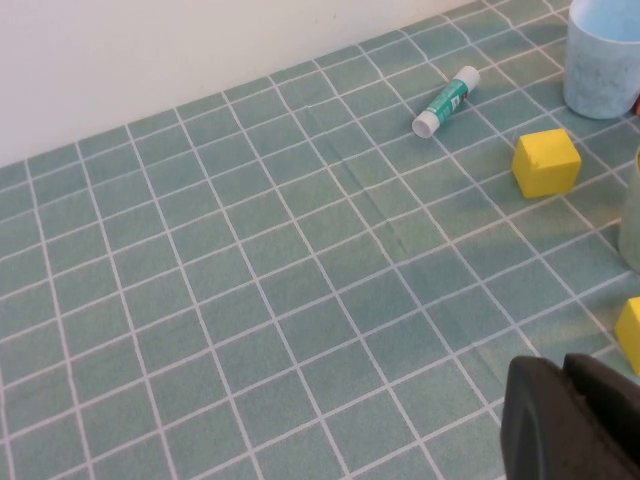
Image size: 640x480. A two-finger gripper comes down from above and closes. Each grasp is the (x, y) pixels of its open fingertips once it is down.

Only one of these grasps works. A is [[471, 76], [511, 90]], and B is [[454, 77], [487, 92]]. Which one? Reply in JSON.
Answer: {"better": "B", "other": "finger_hits_object"}

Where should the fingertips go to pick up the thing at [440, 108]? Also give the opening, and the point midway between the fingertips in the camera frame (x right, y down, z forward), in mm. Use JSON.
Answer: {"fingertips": [[431, 99], [469, 114]], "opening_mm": 39, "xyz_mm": [112, -123, 537]}

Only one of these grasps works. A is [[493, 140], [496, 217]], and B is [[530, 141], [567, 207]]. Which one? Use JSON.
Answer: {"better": "B", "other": "slips"}

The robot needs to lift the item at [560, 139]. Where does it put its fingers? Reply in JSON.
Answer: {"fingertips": [[501, 196], [577, 146]]}

